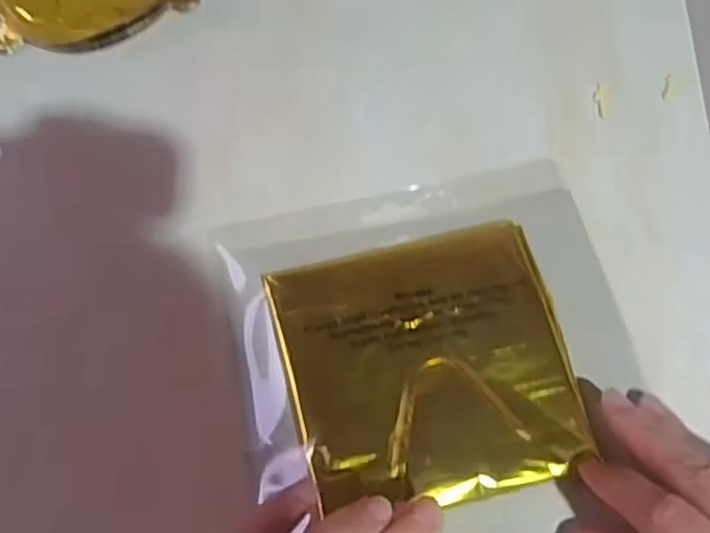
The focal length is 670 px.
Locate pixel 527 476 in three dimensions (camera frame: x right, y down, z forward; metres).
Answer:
(0.076, 0.092, 0.302)

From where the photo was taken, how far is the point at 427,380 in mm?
317

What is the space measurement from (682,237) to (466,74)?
0.156 m

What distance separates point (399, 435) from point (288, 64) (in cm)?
22.8

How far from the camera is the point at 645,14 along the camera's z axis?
42.3cm

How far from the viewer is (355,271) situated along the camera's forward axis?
34.1 cm

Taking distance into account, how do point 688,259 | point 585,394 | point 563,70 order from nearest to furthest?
point 585,394, point 688,259, point 563,70

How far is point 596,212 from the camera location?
36.5 cm

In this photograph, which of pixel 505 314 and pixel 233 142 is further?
pixel 233 142

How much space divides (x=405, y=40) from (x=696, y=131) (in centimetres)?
18.4

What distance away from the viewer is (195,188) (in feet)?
1.172

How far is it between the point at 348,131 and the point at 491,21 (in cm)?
12.7

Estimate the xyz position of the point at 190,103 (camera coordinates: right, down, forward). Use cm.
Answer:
(-9.5, -9.4, 37.7)

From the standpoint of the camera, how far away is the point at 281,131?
379 mm

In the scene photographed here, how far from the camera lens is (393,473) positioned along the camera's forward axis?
0.980ft

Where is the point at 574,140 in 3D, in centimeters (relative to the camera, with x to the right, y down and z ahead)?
(12.8, -7.4, 38.5)

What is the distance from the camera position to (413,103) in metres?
0.395

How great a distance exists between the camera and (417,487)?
29.8cm

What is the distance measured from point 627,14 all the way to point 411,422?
302 millimetres

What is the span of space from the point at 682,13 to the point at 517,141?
15.6cm

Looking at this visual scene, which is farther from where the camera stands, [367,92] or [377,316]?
[367,92]

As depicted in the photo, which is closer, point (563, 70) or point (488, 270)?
point (488, 270)

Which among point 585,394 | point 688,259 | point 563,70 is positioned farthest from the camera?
point 563,70
